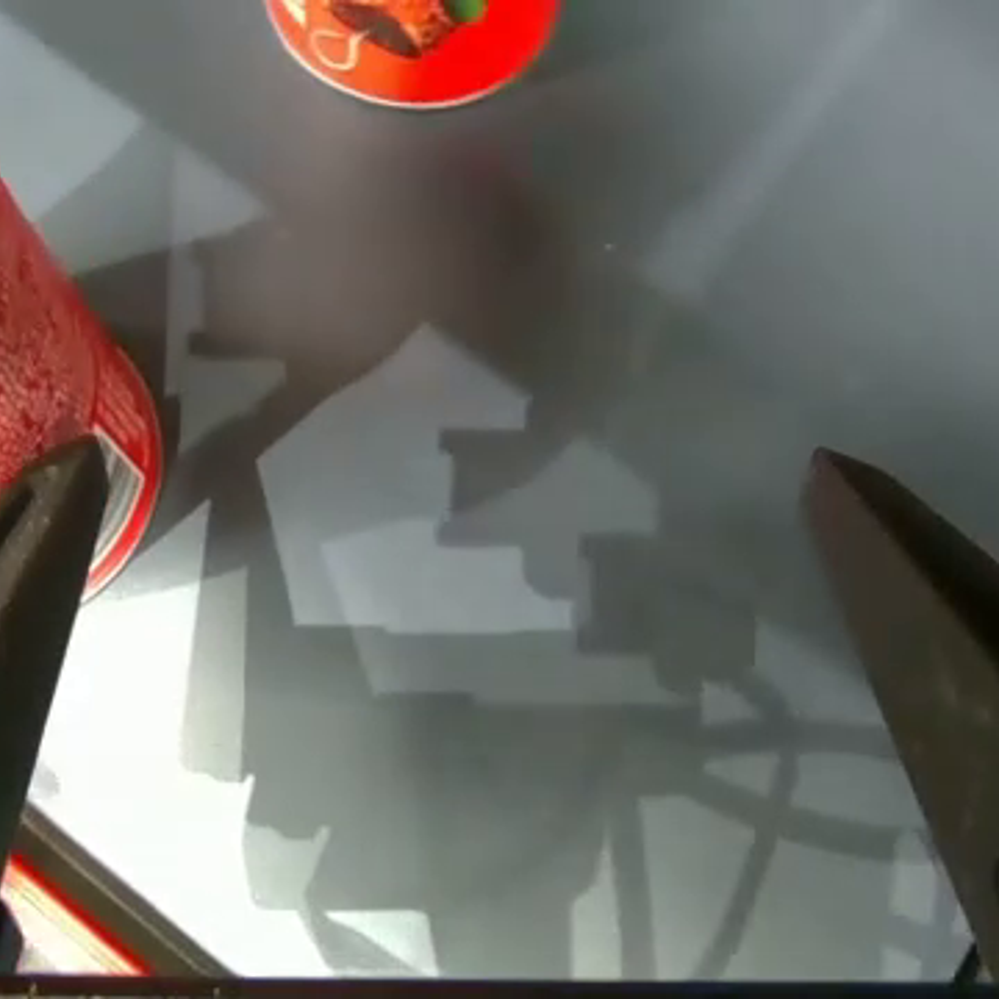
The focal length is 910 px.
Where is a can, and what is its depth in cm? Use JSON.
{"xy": [414, 54], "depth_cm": 19.9}
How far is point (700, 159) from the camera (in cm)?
22.6
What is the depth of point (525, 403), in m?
0.208
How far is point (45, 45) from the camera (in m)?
0.224
